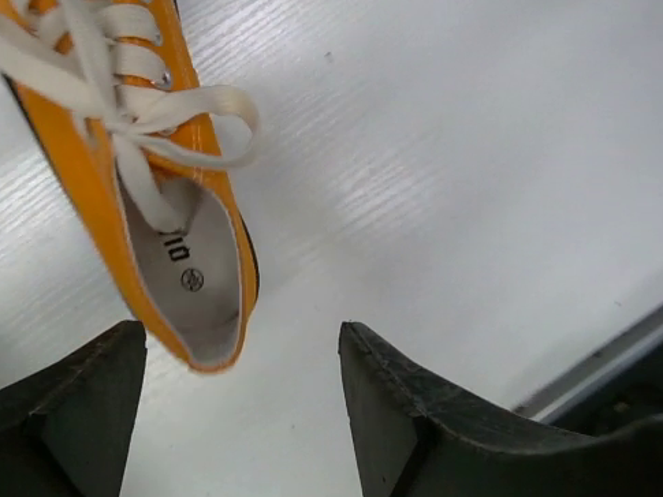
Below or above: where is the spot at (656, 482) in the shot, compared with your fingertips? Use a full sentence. In the shot, the spot at (656, 482) is below the fingertips.
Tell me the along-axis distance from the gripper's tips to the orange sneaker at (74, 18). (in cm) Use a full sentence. The fingertips would draw level with the orange sneaker at (74, 18) after a forward move of 10 centimetres.
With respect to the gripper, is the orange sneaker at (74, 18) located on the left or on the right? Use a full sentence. Measured against the claw, the orange sneaker at (74, 18) lies left.
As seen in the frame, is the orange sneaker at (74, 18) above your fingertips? Yes.
